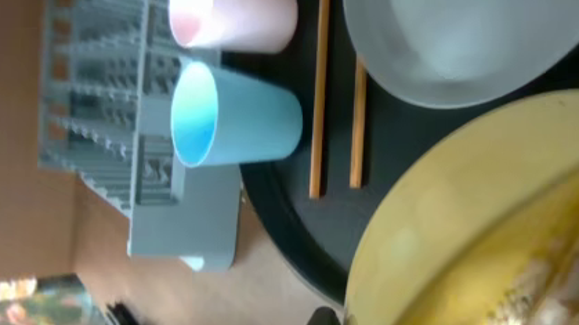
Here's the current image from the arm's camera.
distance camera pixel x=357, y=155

12.3 inches.

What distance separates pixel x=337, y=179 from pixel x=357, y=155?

1.2 inches.

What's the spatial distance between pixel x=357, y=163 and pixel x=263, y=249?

6.0 inches.

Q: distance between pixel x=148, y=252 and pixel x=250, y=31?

8.4 inches.

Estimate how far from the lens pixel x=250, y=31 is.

13.8 inches.

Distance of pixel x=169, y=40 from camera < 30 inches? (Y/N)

Y.

